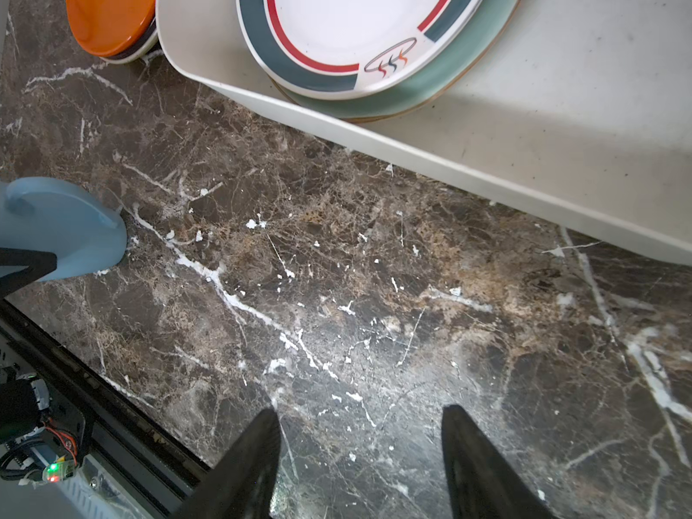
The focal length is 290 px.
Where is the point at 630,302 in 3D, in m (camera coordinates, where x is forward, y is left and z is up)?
(0.152, -0.158, -0.022)

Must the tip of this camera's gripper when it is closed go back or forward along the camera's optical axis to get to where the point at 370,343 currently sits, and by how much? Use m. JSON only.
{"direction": "forward", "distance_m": 0.121}

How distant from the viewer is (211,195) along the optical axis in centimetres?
27.9

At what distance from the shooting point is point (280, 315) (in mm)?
249

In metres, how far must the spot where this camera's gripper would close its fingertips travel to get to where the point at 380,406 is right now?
0.131

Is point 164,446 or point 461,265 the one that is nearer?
point 461,265

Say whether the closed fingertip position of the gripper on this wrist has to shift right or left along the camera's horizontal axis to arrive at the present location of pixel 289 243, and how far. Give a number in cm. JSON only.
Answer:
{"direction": "left", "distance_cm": 5.0}

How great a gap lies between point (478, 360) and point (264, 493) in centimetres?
14.9

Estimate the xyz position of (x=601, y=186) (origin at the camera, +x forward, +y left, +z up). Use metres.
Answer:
(0.154, -0.144, 0.038)

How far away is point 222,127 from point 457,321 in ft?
0.838

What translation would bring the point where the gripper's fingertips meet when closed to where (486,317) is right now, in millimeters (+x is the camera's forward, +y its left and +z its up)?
(88, -87, 15)

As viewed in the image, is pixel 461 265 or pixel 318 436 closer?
pixel 461 265

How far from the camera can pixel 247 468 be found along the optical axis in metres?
0.072

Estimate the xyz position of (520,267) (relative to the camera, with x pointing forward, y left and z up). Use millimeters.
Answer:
(174, -109, -4)

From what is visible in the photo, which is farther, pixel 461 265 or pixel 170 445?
pixel 170 445

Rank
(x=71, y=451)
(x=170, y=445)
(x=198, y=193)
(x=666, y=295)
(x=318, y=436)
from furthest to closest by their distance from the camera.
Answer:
(x=71, y=451) > (x=170, y=445) > (x=198, y=193) > (x=318, y=436) > (x=666, y=295)

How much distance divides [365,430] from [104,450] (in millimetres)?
331

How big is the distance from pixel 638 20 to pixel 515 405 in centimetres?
21.4

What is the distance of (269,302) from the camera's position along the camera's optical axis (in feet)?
0.833

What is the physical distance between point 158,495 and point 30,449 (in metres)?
0.249

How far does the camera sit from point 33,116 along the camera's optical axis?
0.407 metres

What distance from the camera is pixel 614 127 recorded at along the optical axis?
0.151 metres

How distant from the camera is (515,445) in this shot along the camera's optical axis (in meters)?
0.177

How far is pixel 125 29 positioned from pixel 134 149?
0.336ft

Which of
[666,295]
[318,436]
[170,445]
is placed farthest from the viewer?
[170,445]

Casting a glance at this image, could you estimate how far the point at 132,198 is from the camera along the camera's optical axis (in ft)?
1.073

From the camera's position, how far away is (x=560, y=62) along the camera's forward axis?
161 mm
